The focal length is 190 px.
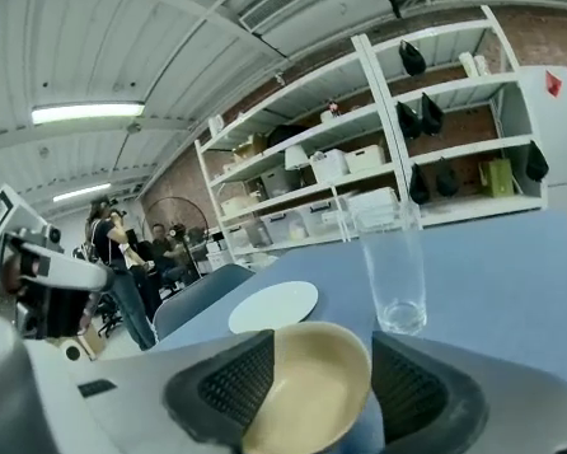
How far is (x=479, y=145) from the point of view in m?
0.750

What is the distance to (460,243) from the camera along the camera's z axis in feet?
0.890

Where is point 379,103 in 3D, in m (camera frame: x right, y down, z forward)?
(0.588, -0.818, 1.023)

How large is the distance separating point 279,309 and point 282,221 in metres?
1.403

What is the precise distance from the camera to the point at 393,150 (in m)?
1.057

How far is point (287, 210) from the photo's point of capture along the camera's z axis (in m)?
1.628

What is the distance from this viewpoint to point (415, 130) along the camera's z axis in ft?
3.015

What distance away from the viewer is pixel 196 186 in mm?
3344

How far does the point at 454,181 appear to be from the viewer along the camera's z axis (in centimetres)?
85.0

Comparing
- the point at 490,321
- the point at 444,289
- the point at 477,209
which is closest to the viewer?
the point at 490,321

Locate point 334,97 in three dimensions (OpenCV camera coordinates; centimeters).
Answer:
(45.6, -128.4, 163.8)

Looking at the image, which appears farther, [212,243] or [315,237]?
[212,243]

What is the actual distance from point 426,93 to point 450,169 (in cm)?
51.0

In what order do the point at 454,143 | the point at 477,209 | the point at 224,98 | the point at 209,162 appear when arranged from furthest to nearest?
the point at 209,162, the point at 224,98, the point at 454,143, the point at 477,209

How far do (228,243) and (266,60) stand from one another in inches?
91.41

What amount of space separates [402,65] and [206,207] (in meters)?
3.334

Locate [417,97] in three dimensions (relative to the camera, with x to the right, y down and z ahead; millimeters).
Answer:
(794, -837, 884)

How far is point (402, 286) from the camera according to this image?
5.52 inches

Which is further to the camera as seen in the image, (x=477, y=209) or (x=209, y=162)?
(x=209, y=162)

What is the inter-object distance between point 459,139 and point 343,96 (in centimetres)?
116.0

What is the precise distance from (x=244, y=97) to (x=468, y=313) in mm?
2943

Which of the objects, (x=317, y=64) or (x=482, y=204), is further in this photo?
(x=317, y=64)

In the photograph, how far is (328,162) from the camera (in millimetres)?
1393
